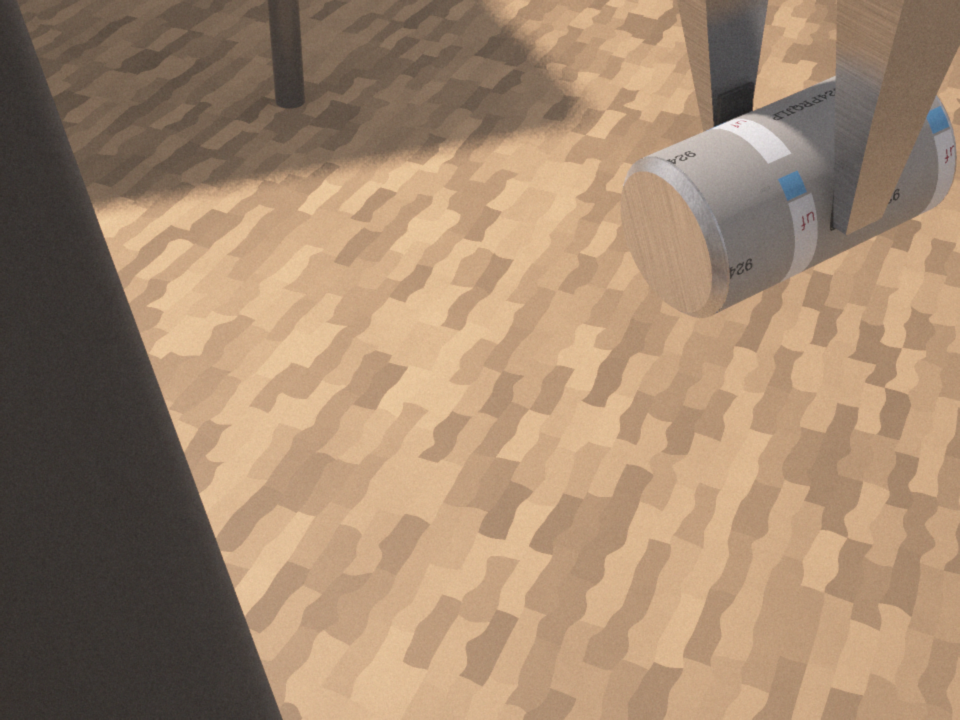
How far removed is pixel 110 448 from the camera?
0.194m

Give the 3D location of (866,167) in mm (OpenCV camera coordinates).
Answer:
(136, -68, 465)

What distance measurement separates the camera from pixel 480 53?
1335mm

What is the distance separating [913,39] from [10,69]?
0.335m

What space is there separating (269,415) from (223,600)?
2.153ft

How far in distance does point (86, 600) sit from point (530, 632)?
57.0 centimetres

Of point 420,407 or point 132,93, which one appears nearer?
point 420,407

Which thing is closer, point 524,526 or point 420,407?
point 524,526

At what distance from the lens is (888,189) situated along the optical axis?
0.485 m

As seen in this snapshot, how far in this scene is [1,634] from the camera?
0.650ft

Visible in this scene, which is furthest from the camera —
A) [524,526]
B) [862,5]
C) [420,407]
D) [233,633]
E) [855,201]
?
[420,407]

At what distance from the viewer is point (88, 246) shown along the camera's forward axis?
7.18 inches

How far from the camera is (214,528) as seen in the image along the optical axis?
2.661 ft

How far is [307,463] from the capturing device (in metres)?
0.858

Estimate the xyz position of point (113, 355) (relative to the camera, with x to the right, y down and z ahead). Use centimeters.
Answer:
(-5.3, -0.1, 19.1)

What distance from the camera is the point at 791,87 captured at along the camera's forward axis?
1293 millimetres
